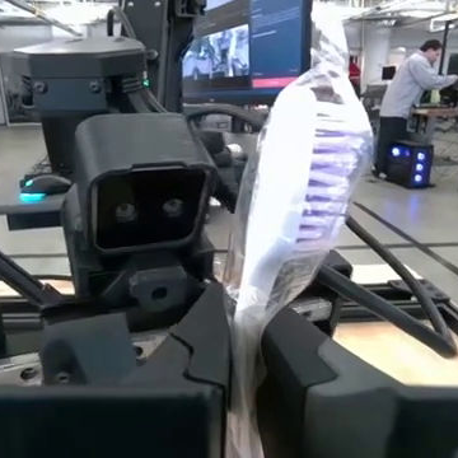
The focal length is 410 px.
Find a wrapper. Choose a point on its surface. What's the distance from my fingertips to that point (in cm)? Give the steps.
Where the fingertips would meet: at (237, 301), depth: about 10.9 cm
Wrapper: at (319, 135), depth: about 7.8 cm
Ahead = object depth - fingertip depth = 7.8 - 10.9 = -3.1 cm
Right of the fingertips: about 1.3 cm
Down from the fingertips: about -3.7 cm
Distance = sqrt(ahead^2 + right^2 + down^2) = sqrt((-3.1)^2 + 1.3^2 + (-3.7)^2) = 5.0 cm
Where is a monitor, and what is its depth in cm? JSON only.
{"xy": [246, 57], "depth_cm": 89.8}
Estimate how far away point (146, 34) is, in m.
0.335
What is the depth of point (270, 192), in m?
0.079
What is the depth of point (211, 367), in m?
0.063
